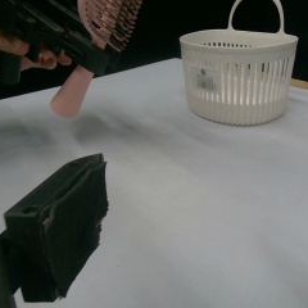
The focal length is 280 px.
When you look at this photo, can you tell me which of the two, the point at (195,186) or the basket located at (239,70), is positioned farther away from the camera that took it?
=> The basket located at (239,70).
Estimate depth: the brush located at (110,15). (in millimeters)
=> 244 mm.
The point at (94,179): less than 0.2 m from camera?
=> Yes.
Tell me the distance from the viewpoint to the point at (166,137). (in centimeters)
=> 35.5 cm.
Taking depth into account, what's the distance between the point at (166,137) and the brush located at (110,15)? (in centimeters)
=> 15.7 cm.
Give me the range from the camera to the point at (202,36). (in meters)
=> 0.425 m.
